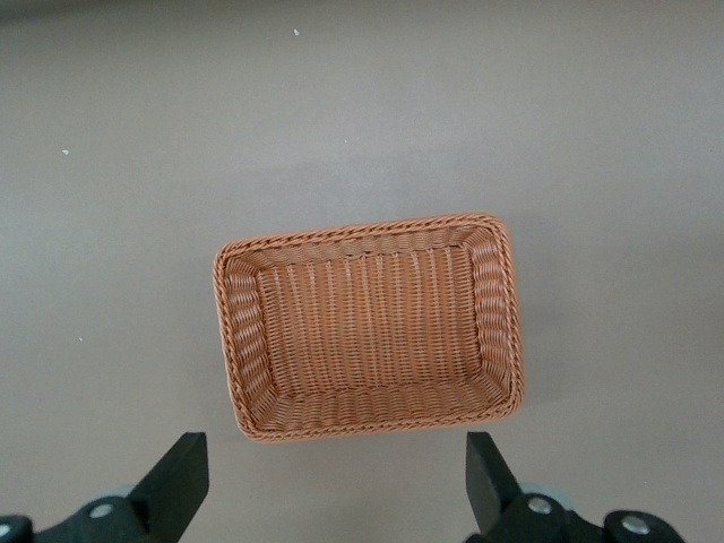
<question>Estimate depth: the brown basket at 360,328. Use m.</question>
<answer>0.565 meters</answer>
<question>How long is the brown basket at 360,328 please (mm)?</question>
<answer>337 millimeters</answer>
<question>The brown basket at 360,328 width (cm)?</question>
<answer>23.8 centimeters</answer>
